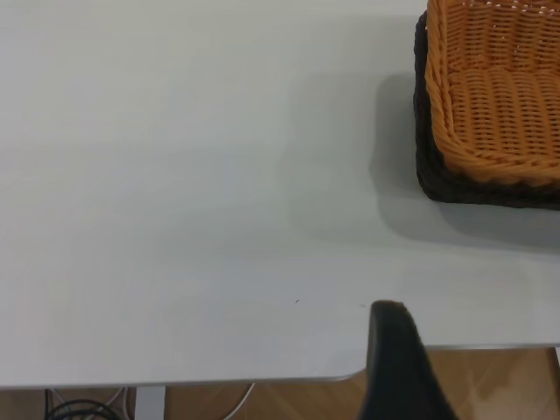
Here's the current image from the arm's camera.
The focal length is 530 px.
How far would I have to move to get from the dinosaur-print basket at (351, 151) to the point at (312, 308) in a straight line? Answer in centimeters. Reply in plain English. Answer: I can't tell, because I don't see any dinosaur-print basket.
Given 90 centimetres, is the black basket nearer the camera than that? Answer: yes
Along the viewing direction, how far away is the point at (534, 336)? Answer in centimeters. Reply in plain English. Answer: The point at (534, 336) sits 48.5 centimetres from the camera.
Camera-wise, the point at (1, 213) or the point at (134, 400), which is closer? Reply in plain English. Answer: Between the point at (1, 213) and the point at (134, 400), the one more in the foreground is the point at (1, 213).
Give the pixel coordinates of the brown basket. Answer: (498, 96)
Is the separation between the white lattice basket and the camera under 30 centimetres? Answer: I can't see the white lattice basket here.
